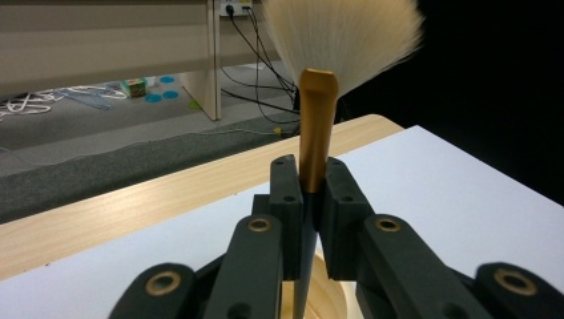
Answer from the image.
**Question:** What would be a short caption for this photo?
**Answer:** Gripper holding a fluffy brush

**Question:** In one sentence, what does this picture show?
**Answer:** A black robotic-style gripper is holding a soft, cream-bristled brush upright over a white-topped table with a wooden edge.

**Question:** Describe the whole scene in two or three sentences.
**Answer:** A black gripper holds a brush upright, with its fluffy cream bristles pointing up and a gold-coloured section below them. Beneath it is a table with a light wood edge and a white surface, with a round, light wooden-looking object partly hidden behind the gripper. In the background are a grey floor, black and white cables, and a few small items, with a dark area on the right.

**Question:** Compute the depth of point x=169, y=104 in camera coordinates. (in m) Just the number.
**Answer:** 1.91

